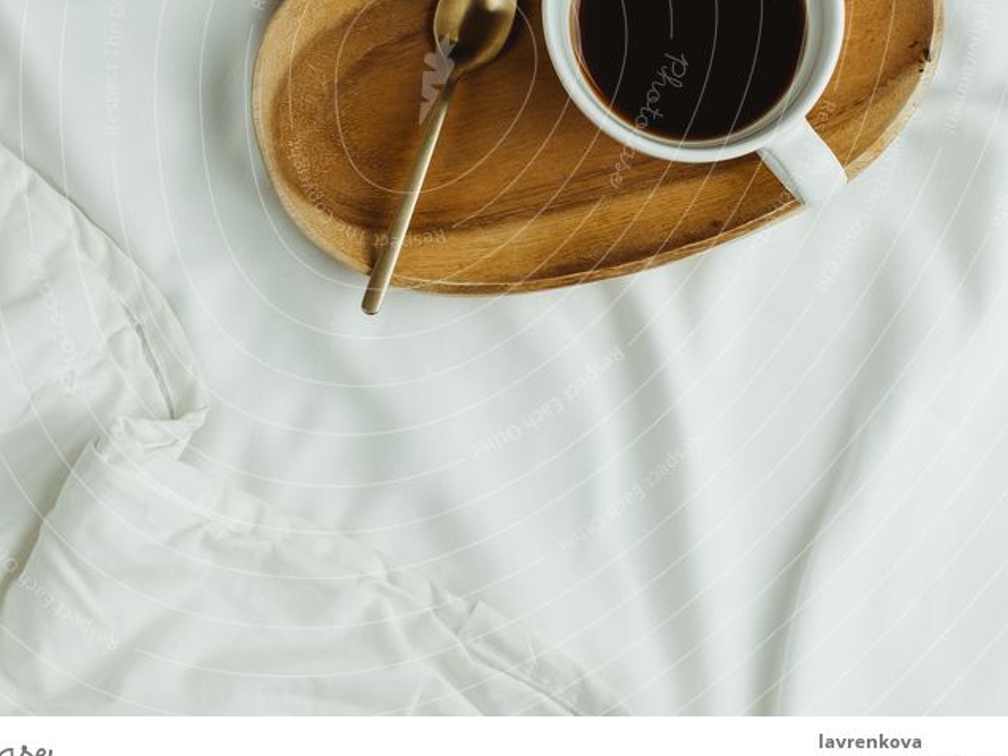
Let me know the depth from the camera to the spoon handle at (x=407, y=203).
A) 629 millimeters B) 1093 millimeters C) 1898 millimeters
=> A
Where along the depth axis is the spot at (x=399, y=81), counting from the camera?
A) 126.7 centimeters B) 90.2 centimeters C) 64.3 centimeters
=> C
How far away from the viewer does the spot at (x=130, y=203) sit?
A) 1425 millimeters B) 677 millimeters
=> B
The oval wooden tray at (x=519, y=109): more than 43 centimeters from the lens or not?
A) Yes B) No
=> A
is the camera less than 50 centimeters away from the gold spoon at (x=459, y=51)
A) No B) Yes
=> A
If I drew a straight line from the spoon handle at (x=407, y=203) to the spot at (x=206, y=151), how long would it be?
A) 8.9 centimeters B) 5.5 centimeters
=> A
